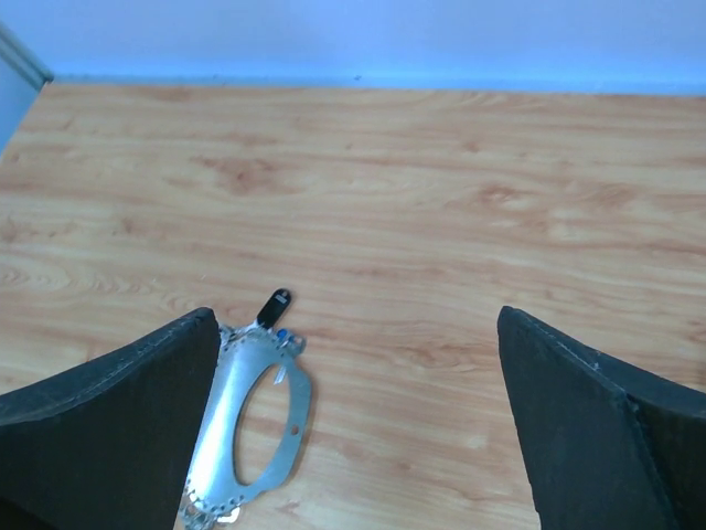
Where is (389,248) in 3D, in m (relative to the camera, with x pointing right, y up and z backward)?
(0.040, 0.017, -0.516)

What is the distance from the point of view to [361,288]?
0.503 m

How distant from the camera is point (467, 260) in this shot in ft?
1.614

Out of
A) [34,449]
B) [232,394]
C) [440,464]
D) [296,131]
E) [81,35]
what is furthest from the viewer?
[81,35]

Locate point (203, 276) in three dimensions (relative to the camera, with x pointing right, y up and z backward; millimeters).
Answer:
(-174, -13, -552)

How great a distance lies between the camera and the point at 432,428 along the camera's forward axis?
16.87 inches

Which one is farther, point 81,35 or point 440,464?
point 81,35

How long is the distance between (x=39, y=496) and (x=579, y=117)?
0.597 metres

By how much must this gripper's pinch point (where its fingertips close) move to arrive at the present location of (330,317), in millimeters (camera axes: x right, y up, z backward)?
(-19, -38, -347)

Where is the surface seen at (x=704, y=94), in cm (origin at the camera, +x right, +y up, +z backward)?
(39.3, 19.0, -51.8)

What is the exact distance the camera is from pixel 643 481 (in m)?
0.072

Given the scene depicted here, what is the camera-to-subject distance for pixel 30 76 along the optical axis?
793 mm

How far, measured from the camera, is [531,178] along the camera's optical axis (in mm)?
518

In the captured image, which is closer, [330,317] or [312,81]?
[330,317]

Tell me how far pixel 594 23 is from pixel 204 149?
1.617ft

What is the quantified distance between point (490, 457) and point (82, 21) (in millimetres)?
776

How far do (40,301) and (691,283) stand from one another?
0.721 metres

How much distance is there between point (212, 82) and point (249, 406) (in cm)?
48.4

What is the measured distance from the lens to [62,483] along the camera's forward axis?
0.074m

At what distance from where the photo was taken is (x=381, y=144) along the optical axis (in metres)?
0.582

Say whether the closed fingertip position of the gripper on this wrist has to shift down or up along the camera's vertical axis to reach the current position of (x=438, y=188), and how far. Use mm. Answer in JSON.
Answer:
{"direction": "up", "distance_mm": 104}

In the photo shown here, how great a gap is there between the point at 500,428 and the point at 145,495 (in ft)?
1.225

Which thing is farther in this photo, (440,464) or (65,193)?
(65,193)

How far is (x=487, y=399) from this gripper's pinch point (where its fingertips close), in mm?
325

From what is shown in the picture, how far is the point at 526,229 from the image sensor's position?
1.615ft

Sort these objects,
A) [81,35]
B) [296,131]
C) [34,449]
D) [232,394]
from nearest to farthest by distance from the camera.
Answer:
1. [34,449]
2. [232,394]
3. [296,131]
4. [81,35]

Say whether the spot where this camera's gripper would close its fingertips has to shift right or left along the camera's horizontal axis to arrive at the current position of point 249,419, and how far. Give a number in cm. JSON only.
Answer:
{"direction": "left", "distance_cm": 9.7}
